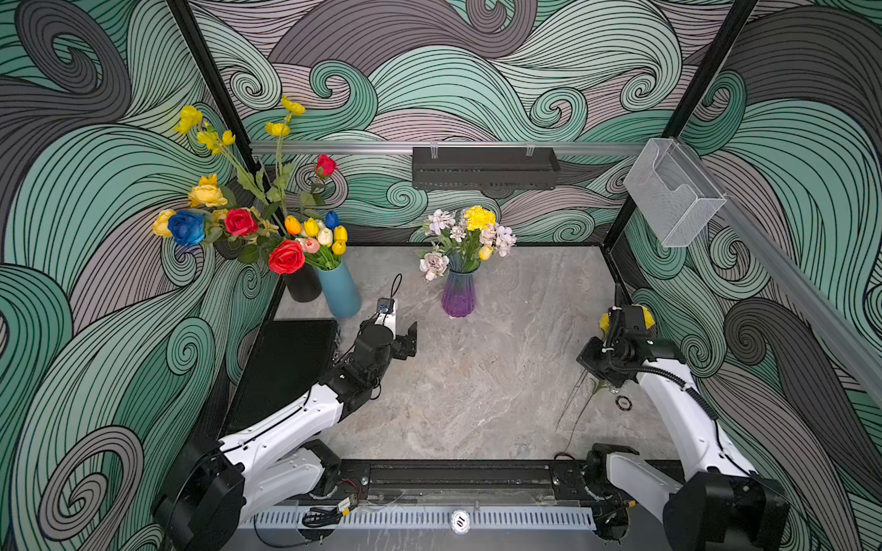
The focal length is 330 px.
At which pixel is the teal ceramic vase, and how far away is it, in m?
(342, 293), 0.951 m
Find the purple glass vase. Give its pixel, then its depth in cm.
(457, 302), 99.1 cm
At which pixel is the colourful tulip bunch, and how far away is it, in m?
(323, 241), 0.772 m
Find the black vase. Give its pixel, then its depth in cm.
(308, 286), 104.4 cm
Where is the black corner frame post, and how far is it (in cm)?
(615, 230), 121.4 cm
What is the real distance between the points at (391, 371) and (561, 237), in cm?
80.4
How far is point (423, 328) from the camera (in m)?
1.014
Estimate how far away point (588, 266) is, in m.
1.181
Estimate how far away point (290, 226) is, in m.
0.772
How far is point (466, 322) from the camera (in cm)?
102.6
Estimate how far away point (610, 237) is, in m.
1.231
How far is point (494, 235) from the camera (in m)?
0.828
